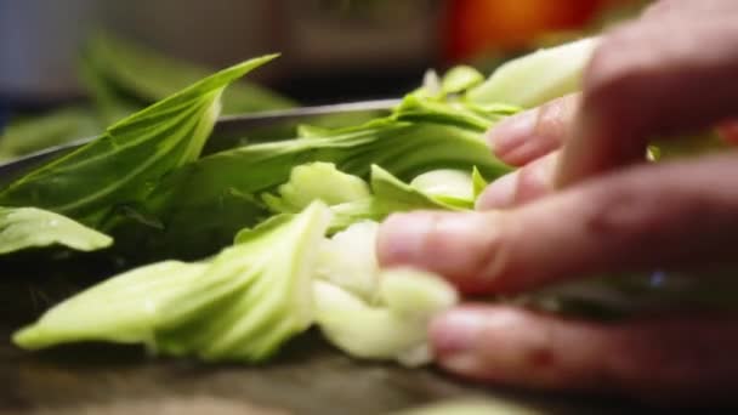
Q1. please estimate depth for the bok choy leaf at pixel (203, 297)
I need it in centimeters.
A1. roughly 36 centimetres

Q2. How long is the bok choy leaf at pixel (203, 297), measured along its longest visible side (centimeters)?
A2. roughly 7 centimetres

